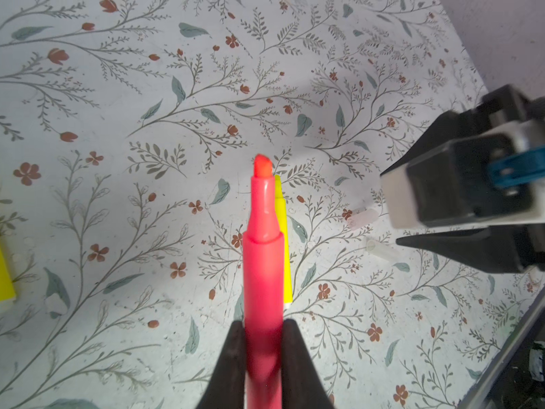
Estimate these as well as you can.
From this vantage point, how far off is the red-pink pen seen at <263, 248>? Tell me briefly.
About 7.6 cm.
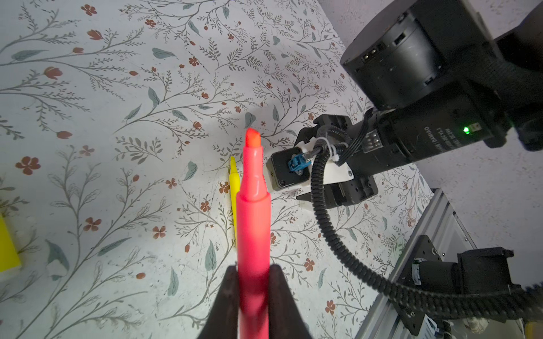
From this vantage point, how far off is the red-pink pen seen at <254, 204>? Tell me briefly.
About 7.6 cm.
